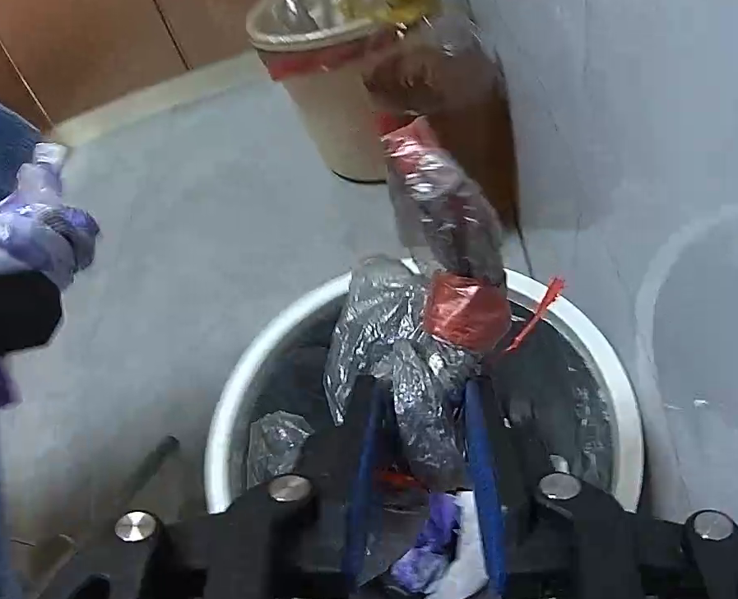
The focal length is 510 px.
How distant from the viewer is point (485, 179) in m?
0.588

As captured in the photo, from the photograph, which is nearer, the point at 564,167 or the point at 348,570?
the point at 348,570

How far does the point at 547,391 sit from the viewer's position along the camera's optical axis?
0.332 metres

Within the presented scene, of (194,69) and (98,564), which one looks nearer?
(98,564)

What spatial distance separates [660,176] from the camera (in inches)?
6.67

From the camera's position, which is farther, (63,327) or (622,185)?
(63,327)

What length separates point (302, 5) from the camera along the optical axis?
687 mm

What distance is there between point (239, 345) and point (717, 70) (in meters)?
0.646

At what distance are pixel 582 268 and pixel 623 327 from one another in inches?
3.40

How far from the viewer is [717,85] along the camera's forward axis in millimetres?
110

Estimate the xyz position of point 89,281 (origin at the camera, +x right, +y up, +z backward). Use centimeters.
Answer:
(-52.3, 2.4, -84.1)

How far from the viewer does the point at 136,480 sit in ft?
1.758

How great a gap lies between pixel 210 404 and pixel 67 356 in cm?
32.9

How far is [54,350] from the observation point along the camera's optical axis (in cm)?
76.9

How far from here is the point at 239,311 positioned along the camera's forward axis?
2.326ft

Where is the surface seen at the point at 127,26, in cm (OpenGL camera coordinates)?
(-55.1, 58.3, -91.1)

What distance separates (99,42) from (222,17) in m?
0.312
